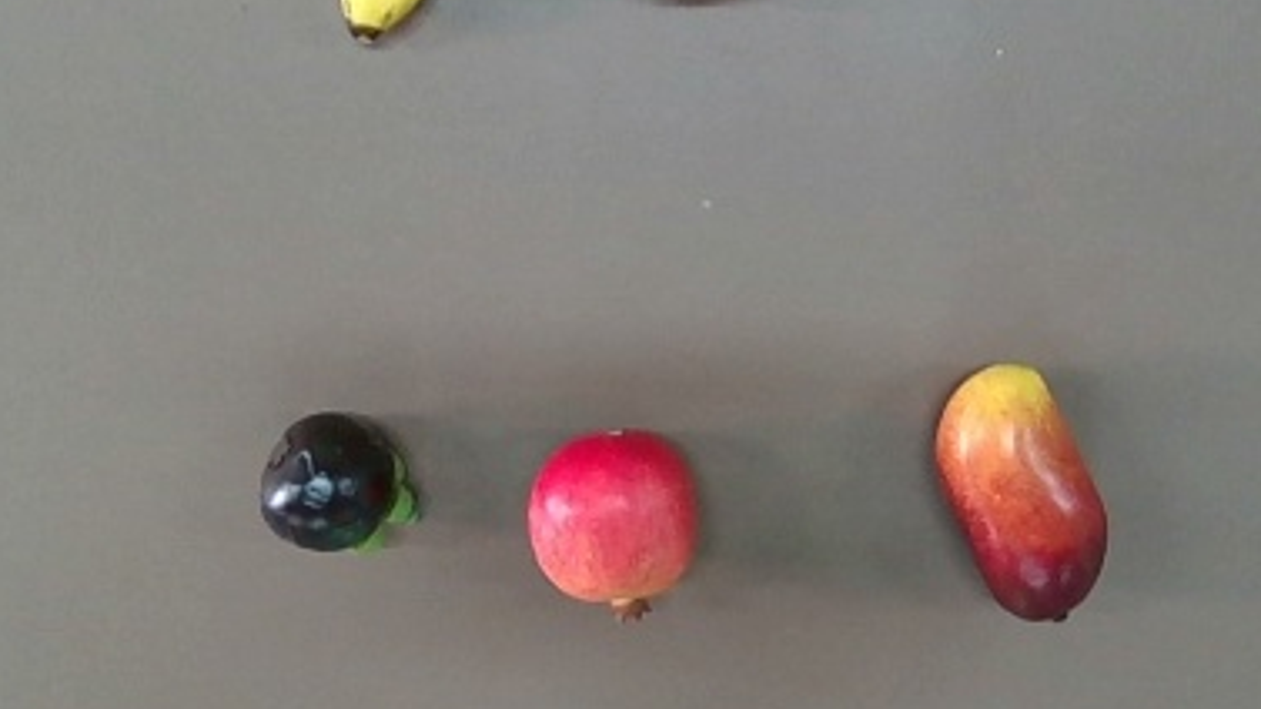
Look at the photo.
Judging by the image, how wide do you think the red-yellow fruit at column 1021, row 493 is?
=> 60 millimeters.
Can you estimate how long the red-yellow fruit at column 1021, row 493 is?
=> 111 millimeters.
Kindly provide the distance between the red-yellow fruit at column 1021, row 493 and the red fruit at column 613, row 506.
=> 178 millimeters.
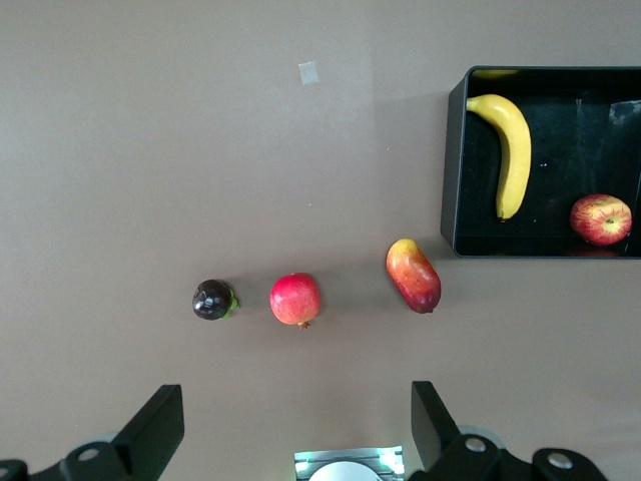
Kindly provide the distance between the apple at column 599, row 215 and the red fruit at column 417, row 281.
=> 275 millimeters.
